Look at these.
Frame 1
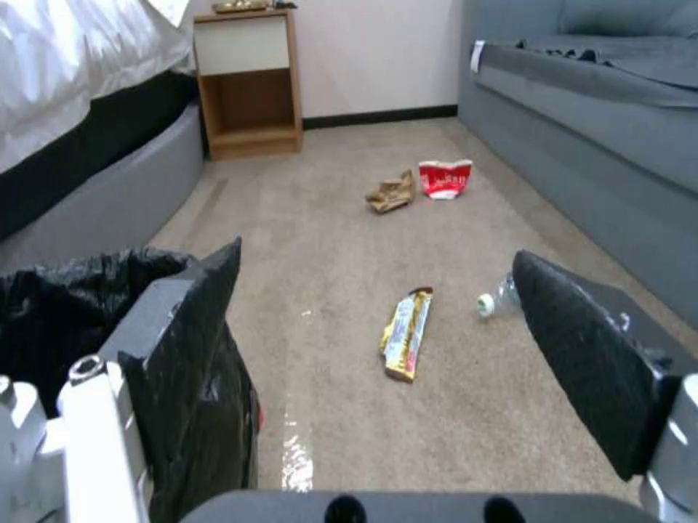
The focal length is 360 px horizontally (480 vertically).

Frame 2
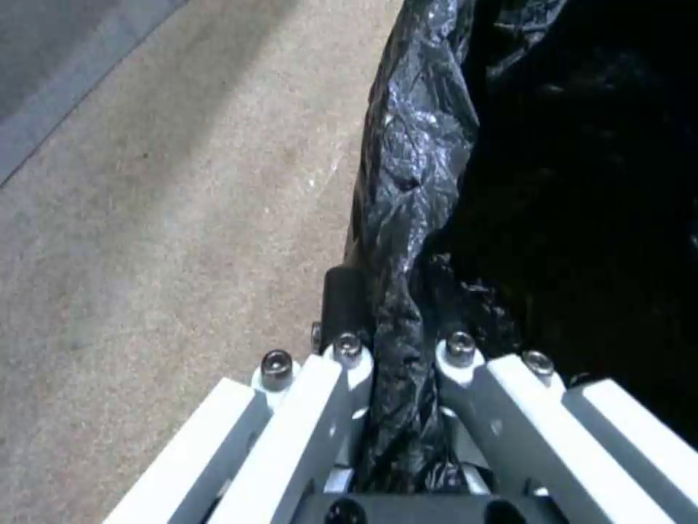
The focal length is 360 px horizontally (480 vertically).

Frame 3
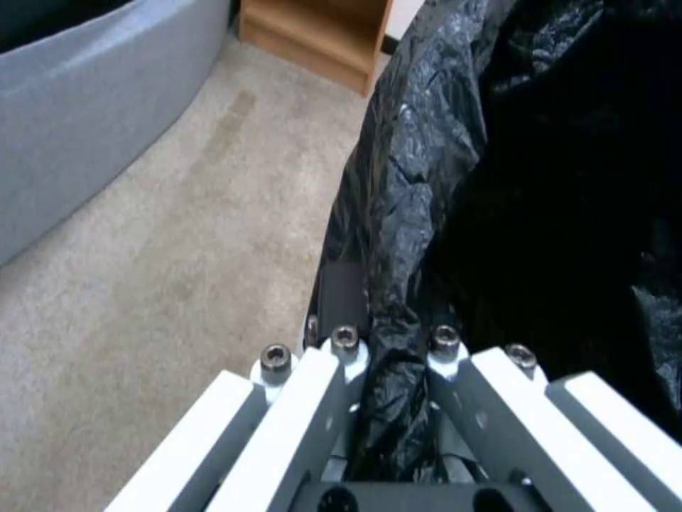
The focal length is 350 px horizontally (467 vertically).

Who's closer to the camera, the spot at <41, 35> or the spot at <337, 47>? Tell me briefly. The spot at <41, 35>, I think.
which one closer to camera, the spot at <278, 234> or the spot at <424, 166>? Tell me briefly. The spot at <424, 166> is closer.
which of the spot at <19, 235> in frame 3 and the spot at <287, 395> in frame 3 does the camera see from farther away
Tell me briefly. The spot at <19, 235> in frame 3, it's more distant.
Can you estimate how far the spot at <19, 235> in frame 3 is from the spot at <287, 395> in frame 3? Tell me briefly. Looks like 58.1 cm.
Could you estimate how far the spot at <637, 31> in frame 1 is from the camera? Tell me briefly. Maybe 119.8 cm.
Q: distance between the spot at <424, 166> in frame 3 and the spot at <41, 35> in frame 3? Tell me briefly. That's roughly 56.2 cm.
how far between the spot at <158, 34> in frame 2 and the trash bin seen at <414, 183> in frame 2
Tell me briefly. I'd say 46.6 cm.
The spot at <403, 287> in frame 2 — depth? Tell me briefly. 9.8 cm from the camera.
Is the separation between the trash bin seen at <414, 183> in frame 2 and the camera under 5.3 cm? no
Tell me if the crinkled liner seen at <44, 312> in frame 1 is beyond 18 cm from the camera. yes
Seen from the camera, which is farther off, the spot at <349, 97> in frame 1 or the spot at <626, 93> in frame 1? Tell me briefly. I'd go with the spot at <349, 97> in frame 1.
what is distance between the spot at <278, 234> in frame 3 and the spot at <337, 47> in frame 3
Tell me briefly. 57.7 cm or so.
